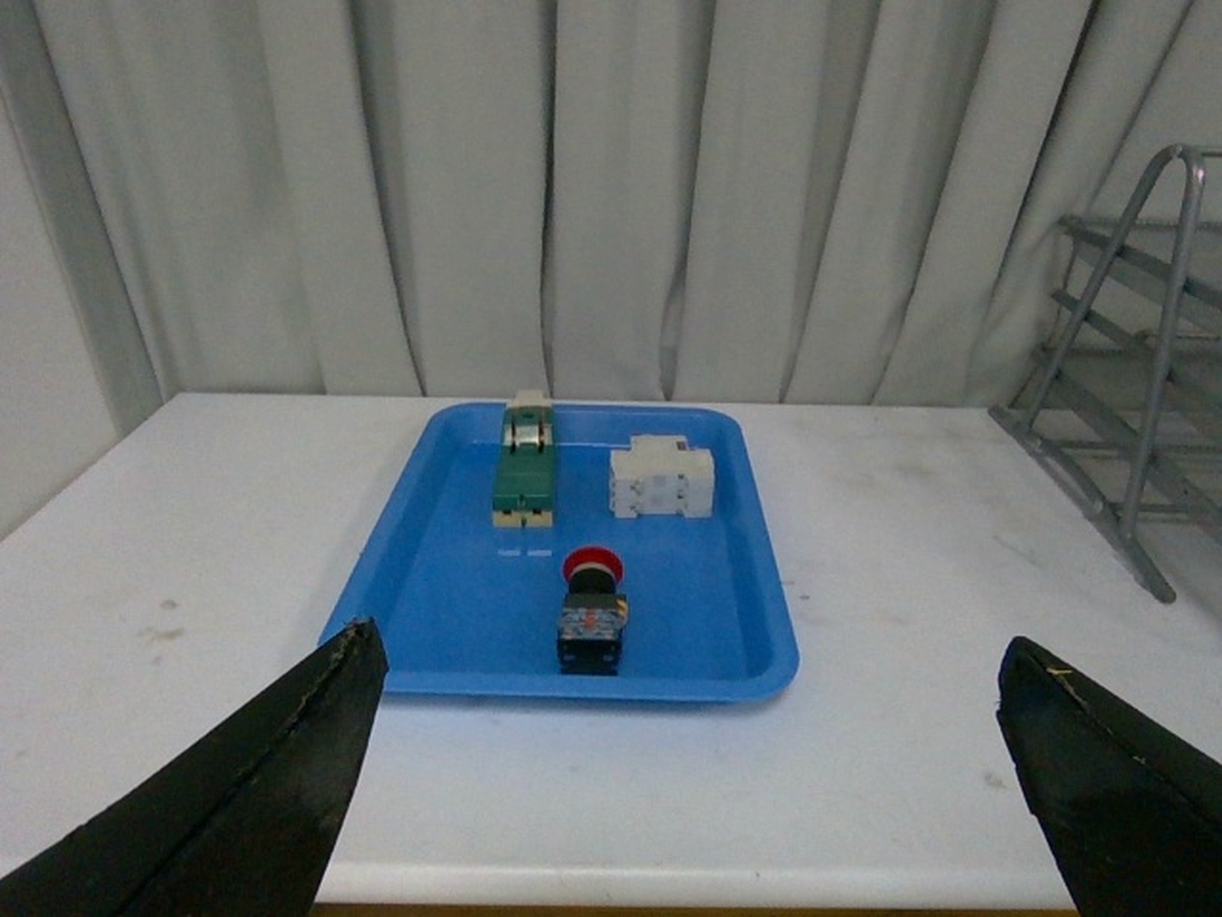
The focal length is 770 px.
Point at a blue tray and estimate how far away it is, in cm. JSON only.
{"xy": [464, 593], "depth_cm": 50.2}
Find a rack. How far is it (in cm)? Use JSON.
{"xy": [1138, 463], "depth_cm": 53.9}
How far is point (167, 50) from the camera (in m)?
0.564
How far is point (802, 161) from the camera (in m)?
0.606
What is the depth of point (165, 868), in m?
0.060
